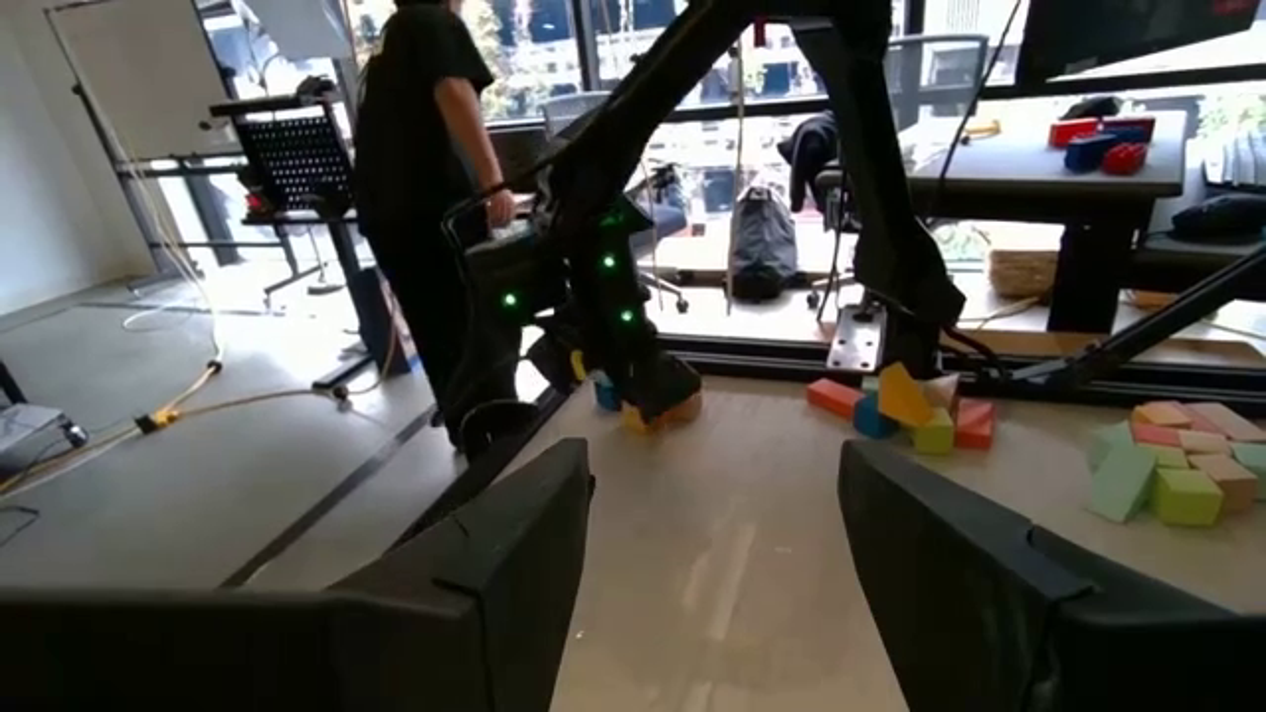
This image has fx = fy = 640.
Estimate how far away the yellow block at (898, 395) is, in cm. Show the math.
True size: about 5.8 cm
Edge pixels: (880, 375), (923, 424)
Size in the image = sqrt((923 - 880)^2 + (424 - 375)^2) = 65 px
Distance = focal length * true size / size in the image = 640 * 5.8 / 65 = 57.1 cm
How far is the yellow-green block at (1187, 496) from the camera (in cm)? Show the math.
True size: about 4.0 cm
Edge pixels: (1185, 525), (1189, 470)
Size in the image = sqrt((1189 - 1185)^2 + (525 - 470)^2) = 55 px
Distance = focal length * true size / size in the image = 640 * 4.0 / 55 = 46.5 cm
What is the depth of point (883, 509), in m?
0.09
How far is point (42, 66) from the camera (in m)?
4.12
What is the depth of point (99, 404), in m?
2.98
